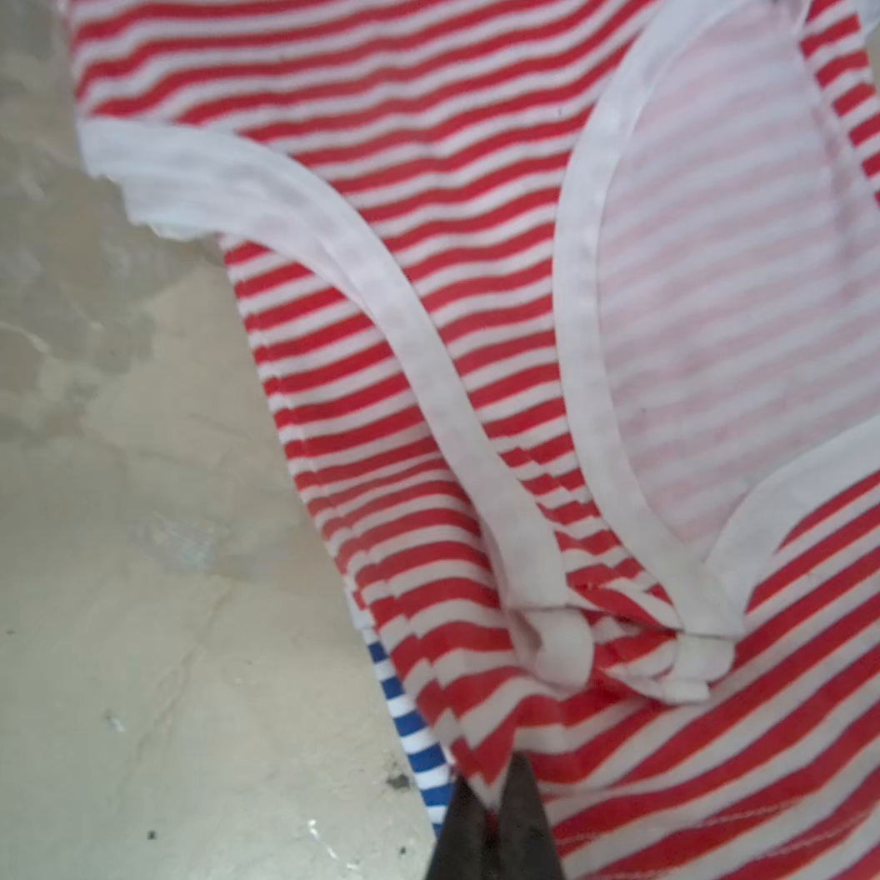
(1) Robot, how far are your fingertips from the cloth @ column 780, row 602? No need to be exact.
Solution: 4 inches
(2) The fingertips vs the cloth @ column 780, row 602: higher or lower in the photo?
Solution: lower
